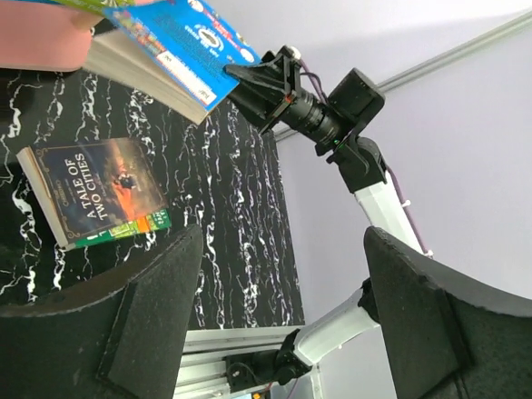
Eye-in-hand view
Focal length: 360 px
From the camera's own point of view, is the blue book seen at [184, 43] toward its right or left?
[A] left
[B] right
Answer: [A] left
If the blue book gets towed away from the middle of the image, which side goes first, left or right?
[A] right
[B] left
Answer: [B] left
